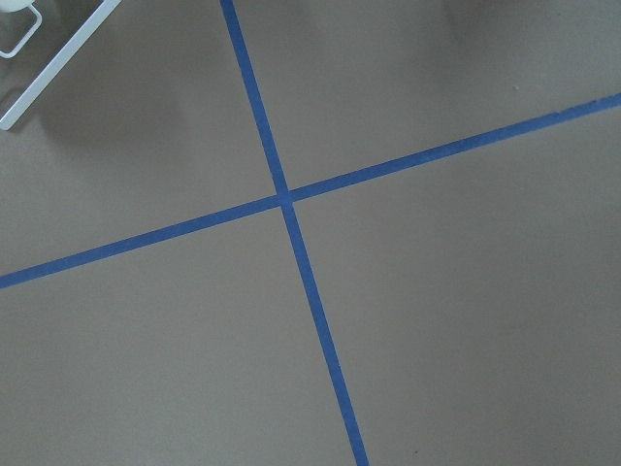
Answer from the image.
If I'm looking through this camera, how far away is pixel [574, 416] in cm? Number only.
37.3

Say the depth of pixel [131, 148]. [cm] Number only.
37.6

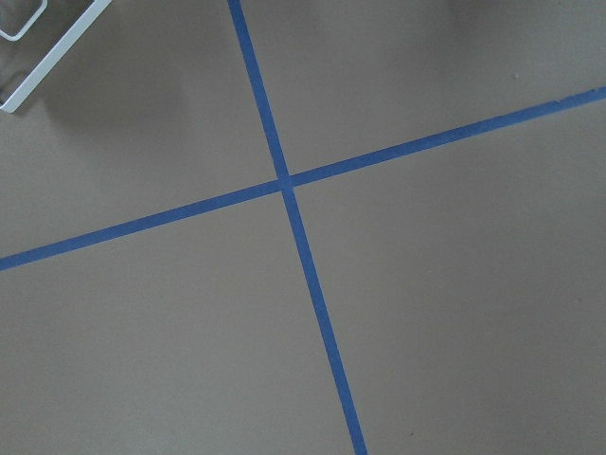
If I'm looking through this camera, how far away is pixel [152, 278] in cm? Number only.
37.2

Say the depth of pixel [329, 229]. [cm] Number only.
37.0

